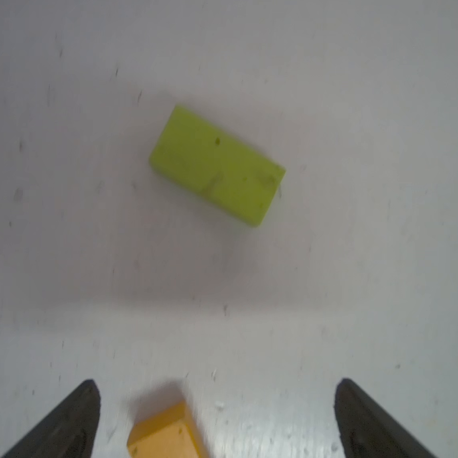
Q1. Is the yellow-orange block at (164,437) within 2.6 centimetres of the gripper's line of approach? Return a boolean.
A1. False

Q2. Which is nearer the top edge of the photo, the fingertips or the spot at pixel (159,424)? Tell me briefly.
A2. The fingertips are closer to the top edge than the spot at pixel (159,424).

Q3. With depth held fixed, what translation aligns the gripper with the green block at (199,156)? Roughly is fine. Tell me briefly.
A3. Slide 0 centimetres to the left and 6 centimetres up.

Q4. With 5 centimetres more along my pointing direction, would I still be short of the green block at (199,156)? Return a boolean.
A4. True

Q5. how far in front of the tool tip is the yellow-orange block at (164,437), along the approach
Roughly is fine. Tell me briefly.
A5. About 1 centimetre.

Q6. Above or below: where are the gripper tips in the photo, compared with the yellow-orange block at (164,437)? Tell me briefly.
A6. In the photo, the gripper tips are above the yellow-orange block at (164,437).

